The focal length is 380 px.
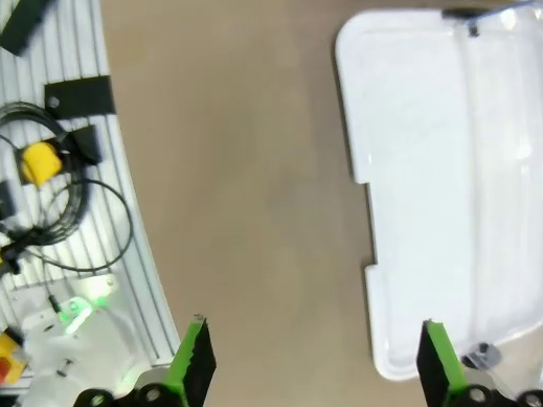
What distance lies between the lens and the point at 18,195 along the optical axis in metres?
0.527

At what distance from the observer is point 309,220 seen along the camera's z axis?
42.6 centimetres

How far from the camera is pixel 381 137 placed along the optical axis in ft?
1.325

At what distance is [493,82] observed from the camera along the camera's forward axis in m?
0.397

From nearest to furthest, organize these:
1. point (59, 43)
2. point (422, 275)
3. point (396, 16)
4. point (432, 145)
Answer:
point (396, 16)
point (432, 145)
point (422, 275)
point (59, 43)

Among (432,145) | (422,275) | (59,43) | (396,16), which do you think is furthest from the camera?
(59,43)

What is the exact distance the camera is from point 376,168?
0.412 metres

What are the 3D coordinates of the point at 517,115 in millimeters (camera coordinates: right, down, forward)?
(314, -119, 408)

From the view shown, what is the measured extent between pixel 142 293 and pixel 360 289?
0.349m

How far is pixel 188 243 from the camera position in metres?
0.421

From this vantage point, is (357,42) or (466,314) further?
(466,314)

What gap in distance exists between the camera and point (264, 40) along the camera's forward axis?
37.7 cm

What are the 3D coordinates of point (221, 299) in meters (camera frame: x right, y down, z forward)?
(-0.061, 0.114, 0.439)

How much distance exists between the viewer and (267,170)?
0.410 metres

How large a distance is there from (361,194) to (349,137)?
0.238ft

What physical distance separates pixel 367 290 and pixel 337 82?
241 mm

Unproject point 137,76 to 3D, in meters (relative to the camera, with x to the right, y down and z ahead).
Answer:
(-0.145, -0.137, 0.376)

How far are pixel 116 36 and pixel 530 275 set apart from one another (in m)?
0.632

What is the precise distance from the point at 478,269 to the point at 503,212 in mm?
84

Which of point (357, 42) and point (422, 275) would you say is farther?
point (422, 275)

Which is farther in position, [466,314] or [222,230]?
[466,314]

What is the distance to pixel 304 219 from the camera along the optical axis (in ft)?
1.394

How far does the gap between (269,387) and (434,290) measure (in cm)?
25.8
